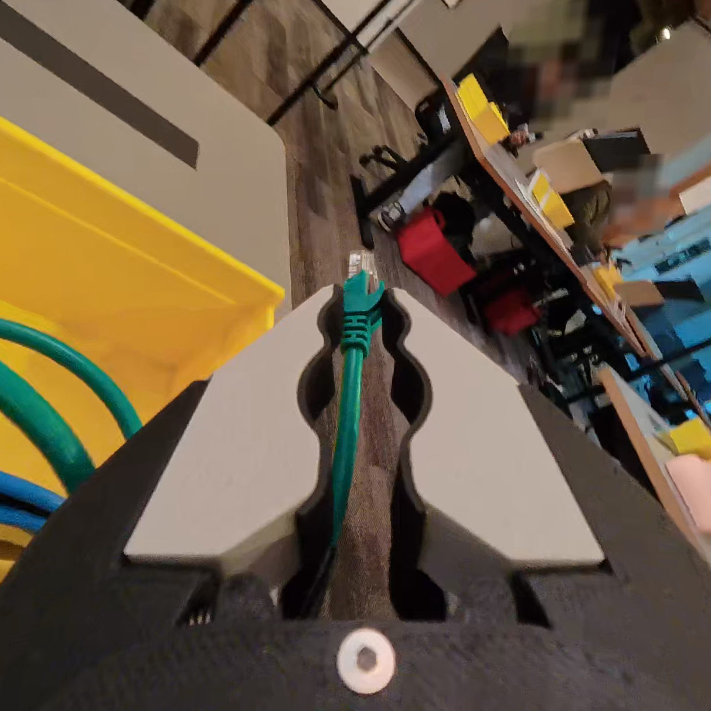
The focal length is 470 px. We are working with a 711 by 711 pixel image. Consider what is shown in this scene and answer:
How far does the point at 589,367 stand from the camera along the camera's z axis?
4.436 m

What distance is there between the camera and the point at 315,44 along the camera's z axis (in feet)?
11.187

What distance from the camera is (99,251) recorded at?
250 millimetres

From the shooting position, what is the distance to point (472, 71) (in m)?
2.607

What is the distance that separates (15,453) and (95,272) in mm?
100

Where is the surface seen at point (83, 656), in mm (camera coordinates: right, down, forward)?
(-30, 34, 55)

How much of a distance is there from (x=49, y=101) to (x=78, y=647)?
1.421 ft

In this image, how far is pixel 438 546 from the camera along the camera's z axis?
7.0cm

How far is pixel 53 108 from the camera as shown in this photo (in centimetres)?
36.2

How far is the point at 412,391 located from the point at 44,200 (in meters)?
0.219

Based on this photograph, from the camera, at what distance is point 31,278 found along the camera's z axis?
257 millimetres

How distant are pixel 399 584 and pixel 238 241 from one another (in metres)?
0.417

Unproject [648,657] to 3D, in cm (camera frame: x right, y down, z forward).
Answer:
(3.4, 3.4, 5.4)

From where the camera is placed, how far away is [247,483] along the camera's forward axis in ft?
0.246

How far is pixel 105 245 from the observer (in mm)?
249

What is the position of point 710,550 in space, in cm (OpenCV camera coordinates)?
(82.6, 45.0, 109.5)
